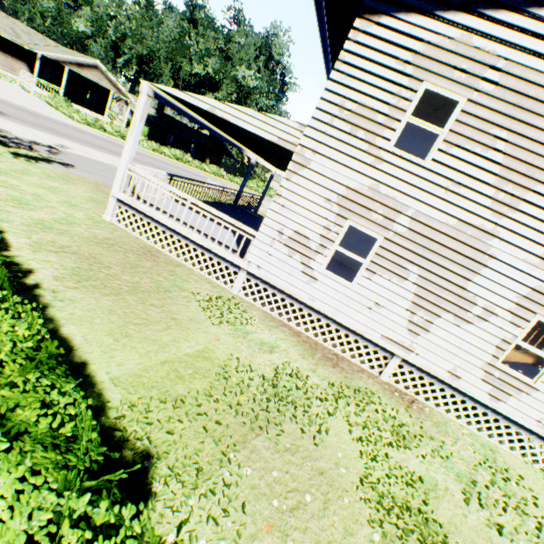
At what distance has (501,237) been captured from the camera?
6.63m

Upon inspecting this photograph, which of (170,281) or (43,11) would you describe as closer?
(170,281)

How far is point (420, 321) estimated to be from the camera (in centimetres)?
745

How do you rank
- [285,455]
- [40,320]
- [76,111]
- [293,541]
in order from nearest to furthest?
1. [40,320]
2. [293,541]
3. [285,455]
4. [76,111]

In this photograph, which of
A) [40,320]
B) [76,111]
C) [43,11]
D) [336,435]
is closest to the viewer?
[40,320]

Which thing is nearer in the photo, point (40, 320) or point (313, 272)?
point (40, 320)

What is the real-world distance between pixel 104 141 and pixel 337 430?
2994 centimetres

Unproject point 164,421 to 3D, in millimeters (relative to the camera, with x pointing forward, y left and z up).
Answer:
(3955, 1497, -2086)

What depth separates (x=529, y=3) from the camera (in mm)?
5747

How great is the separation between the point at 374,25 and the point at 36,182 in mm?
11271

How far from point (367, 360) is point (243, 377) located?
480 cm

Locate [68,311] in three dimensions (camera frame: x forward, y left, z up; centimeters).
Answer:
(499, 360, -70)

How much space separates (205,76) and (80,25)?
55249 millimetres

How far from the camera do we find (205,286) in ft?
27.1

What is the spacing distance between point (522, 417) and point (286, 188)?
8.54 meters

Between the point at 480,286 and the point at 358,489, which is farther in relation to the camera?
the point at 480,286

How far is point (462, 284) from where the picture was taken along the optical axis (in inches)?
277

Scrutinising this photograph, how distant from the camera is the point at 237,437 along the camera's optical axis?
425cm

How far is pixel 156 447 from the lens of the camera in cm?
359

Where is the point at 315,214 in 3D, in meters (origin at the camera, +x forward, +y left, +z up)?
(7.65, -1.20, 1.56)

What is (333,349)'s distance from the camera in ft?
27.2

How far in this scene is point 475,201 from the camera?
6.64 m

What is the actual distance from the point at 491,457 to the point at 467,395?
4.56ft
